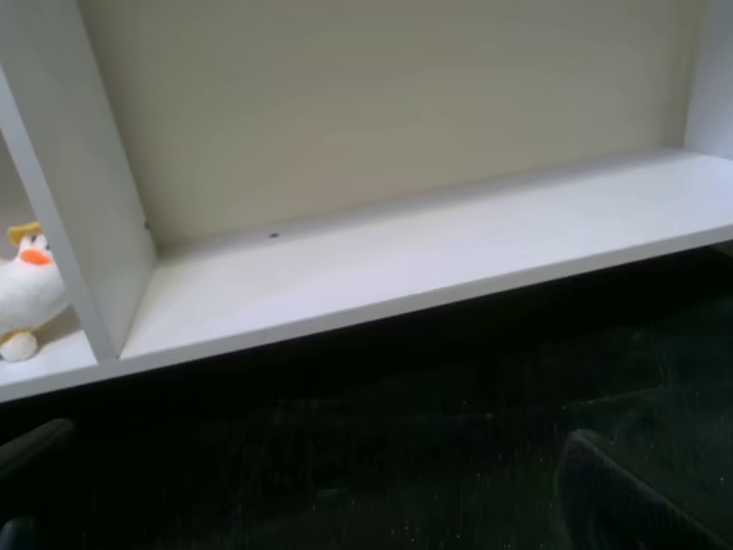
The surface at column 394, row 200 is zero millimetres above the shelf.
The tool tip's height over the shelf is eighty-nine millimetres.
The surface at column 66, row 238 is eighty-two millimetres above the shelf.
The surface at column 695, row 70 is sixty-eight millimetres above the shelf.
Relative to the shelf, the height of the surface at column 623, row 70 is seventy-nine millimetres.
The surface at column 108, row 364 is zero millimetres above the shelf.
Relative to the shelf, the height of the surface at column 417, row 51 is one hundred twenty-nine millimetres.
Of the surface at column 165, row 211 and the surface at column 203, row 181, the surface at column 165, row 211 is lower.
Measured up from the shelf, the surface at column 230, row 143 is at eighty-three millimetres.
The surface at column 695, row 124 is twenty millimetres above the shelf.
